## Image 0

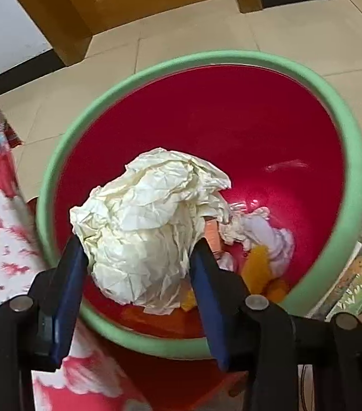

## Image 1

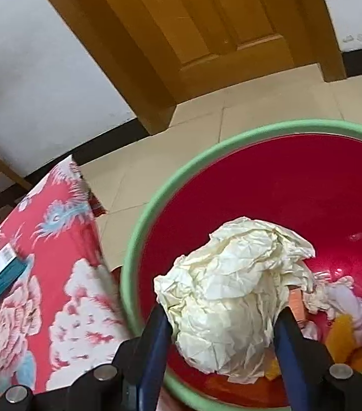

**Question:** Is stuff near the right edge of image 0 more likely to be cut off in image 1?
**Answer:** yes

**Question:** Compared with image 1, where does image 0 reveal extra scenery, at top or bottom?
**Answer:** bottom

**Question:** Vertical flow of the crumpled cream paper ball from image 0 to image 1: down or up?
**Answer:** down

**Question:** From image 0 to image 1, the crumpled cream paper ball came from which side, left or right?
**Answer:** left

